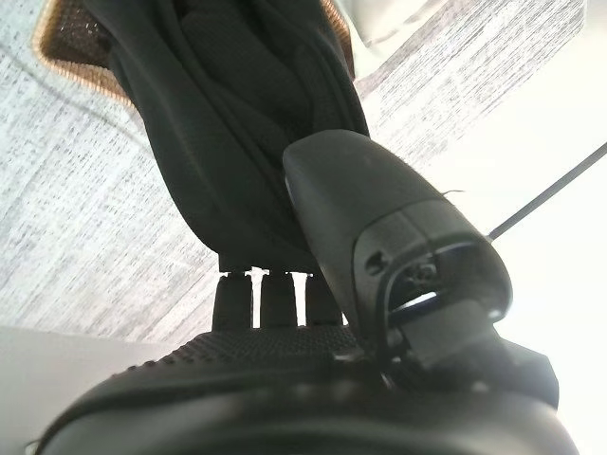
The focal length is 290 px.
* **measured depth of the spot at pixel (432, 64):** 1012 mm.
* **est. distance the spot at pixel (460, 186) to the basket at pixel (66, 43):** 1679 mm.
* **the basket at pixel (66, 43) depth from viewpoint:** 398 mm.
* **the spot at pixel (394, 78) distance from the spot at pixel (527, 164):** 1294 mm.
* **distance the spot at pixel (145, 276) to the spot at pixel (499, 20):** 1557 mm.
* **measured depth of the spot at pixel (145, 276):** 1052 mm.
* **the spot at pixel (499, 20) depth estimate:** 1014 mm.
